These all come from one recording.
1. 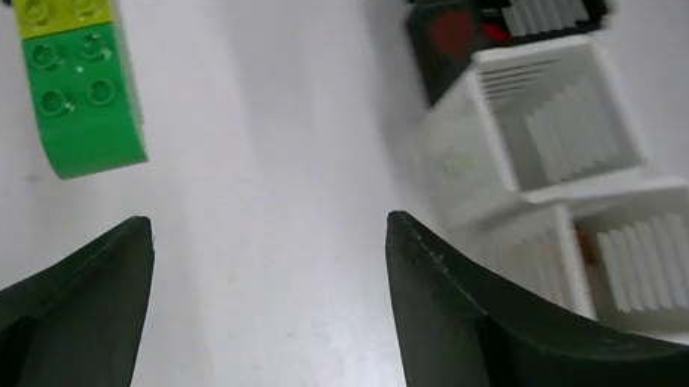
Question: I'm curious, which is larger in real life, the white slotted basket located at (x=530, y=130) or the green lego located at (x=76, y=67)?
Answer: the white slotted basket

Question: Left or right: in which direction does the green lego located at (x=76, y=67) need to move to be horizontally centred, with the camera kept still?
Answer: right

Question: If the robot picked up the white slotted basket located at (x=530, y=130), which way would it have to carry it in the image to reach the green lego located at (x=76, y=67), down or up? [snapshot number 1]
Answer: up

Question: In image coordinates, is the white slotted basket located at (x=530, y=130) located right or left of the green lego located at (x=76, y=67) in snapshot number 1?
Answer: right

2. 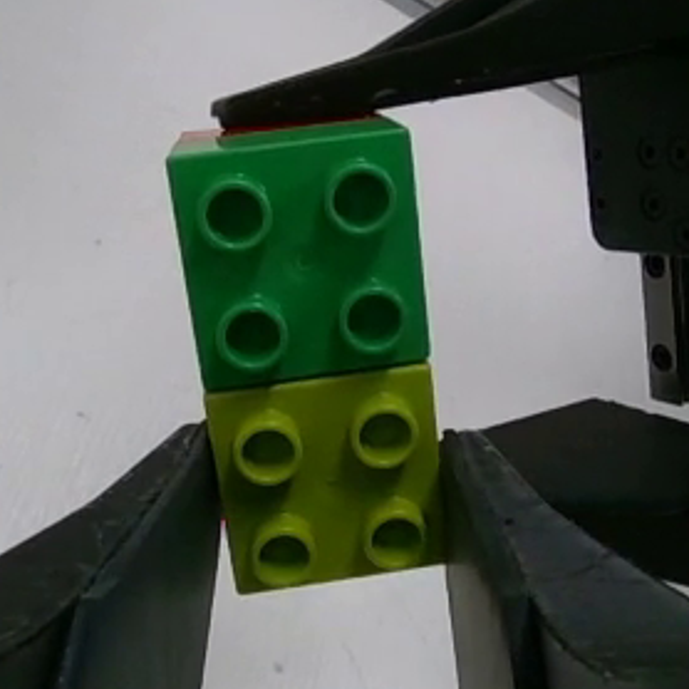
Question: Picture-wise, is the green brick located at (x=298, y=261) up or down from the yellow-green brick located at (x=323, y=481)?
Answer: up

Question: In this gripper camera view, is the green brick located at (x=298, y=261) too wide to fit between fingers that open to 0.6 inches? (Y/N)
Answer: Y

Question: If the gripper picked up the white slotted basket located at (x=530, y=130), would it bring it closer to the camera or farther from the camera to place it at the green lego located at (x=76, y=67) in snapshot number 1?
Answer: closer

